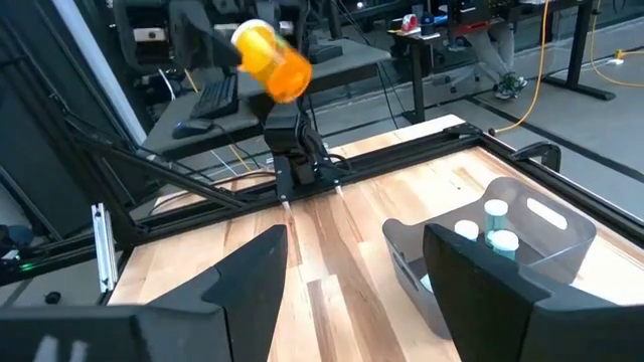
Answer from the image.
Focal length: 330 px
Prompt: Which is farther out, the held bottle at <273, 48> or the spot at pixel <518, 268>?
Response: The held bottle at <273, 48>.

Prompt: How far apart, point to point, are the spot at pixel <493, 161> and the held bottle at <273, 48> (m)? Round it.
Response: ~0.50 metres.

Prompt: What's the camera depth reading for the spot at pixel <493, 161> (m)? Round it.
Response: ~0.61 metres.

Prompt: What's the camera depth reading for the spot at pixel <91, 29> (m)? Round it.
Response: ~2.76 metres.

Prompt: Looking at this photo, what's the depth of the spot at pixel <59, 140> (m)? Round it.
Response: ~0.50 metres.

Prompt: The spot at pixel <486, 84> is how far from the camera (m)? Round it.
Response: ~3.10 metres.

